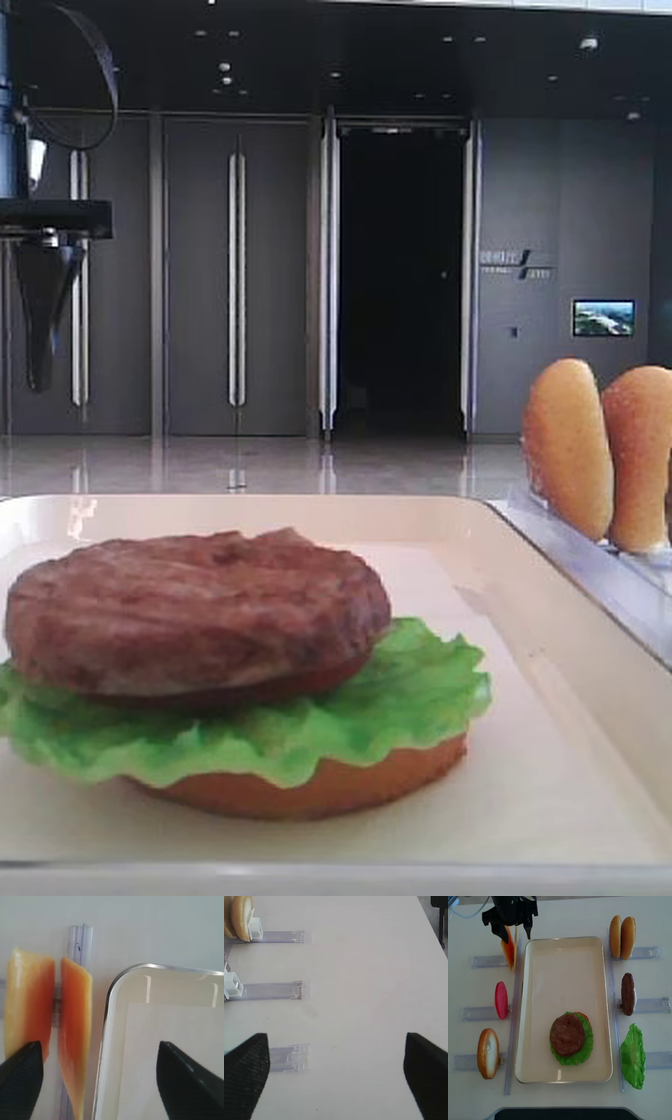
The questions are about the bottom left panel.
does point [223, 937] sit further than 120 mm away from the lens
yes
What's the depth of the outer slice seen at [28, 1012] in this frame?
11.5 cm.
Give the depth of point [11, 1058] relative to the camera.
It's 9.4 cm away.
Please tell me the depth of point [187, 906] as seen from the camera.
Approximately 18.9 cm.
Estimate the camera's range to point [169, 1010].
It's 21.0 cm away.
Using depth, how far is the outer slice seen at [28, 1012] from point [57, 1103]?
Straight line: 14.0 cm.
